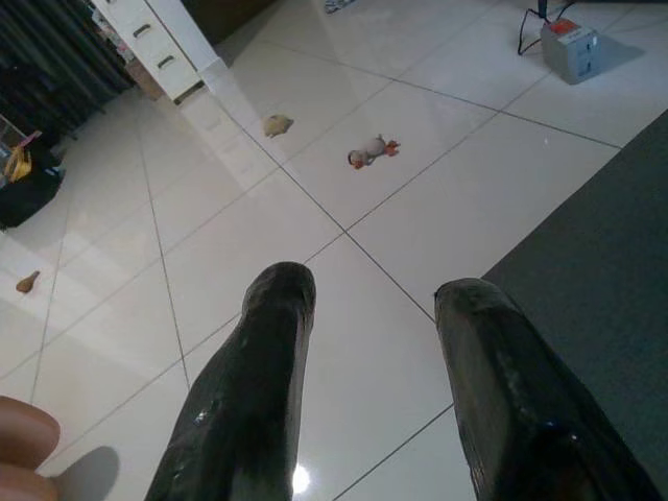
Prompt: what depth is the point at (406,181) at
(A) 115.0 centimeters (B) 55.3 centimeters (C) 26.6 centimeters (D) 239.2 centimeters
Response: A

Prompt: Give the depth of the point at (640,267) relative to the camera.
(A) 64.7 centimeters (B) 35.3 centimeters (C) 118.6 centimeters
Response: B

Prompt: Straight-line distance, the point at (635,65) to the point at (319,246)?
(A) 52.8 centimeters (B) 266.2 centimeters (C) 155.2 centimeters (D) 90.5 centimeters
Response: D

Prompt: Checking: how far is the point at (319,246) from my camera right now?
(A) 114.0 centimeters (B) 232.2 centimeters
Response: A

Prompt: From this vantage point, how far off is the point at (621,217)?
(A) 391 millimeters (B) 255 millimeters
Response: A

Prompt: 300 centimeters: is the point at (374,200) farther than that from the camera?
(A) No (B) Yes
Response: A

